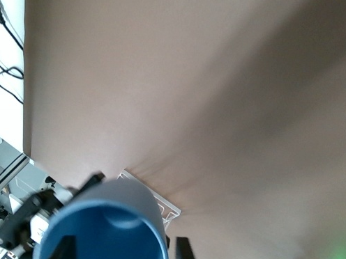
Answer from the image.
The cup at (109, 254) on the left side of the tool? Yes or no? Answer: yes
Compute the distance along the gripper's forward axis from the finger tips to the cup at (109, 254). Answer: approximately 1.7in
